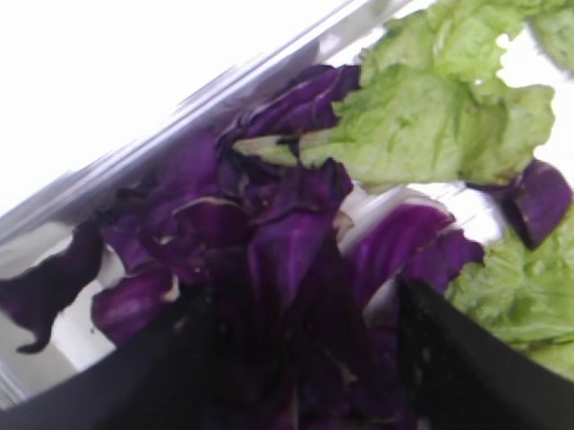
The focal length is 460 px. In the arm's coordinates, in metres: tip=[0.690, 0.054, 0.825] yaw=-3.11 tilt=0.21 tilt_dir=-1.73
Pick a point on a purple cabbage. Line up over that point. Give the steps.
Purple cabbage: pixel (287, 229)
Going straight down, the gripper lands at: (309, 314)
Gap right in the picture ≈ -0.005 m
Gap up in the picture ≈ 0.023 m
Picture right, in the arm's axes = (cos(yaw), sin(yaw)) = (cos(-3.11), sin(-3.11)) = (-1.000, -0.032)
Picture up, in the arm's axes = (-sin(yaw), cos(yaw)) = (0.032, -1.000)
Move = gap right × picture right + gap up × picture up = -0.005 × (-1.000, -0.032) + 0.023 × (0.032, -1.000) = (0.006, -0.023) m
Target = tip + move = (0.690, 0.054) + (0.006, -0.023) = (0.696, 0.031) m
Length of the move = √(0.006² + (-0.023)²) = 0.024 m
Already lined up (within 0.02 m)? 0.024 ≥ 0.02, so no
